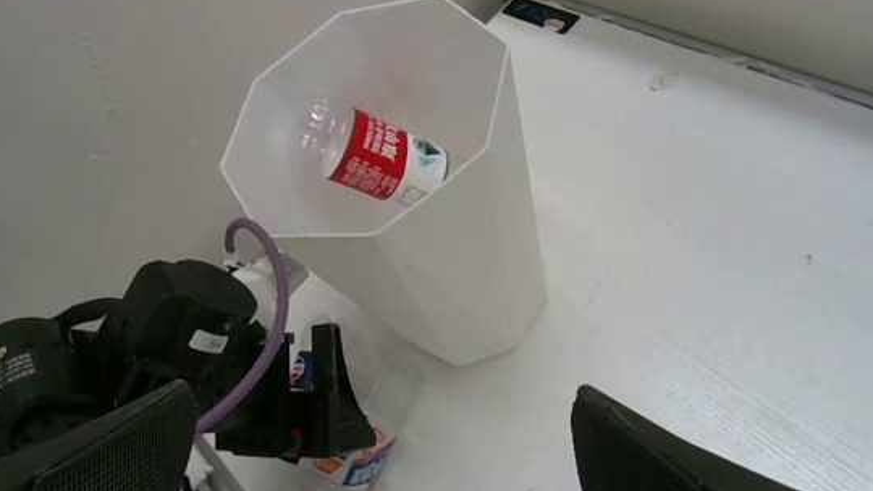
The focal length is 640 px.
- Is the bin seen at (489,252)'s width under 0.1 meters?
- No.
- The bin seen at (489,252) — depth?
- 0.47 meters.
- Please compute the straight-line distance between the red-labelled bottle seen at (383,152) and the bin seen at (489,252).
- 0.12 meters.
